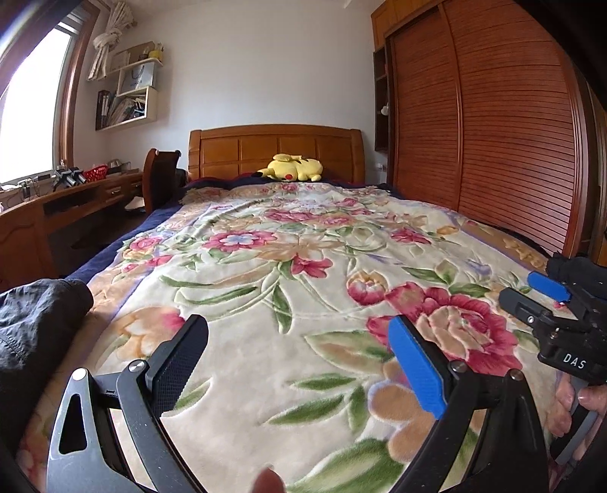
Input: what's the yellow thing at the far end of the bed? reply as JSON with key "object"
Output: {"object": "plush toy"}
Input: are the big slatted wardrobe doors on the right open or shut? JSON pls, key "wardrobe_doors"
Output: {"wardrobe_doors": "shut"}
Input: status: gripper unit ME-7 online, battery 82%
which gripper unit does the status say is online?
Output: The gripper unit online is ME-7.
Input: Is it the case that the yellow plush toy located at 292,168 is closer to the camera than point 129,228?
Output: no
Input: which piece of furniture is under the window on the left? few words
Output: a wooden desk
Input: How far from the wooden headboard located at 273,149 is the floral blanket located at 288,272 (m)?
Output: approx. 1.48 m
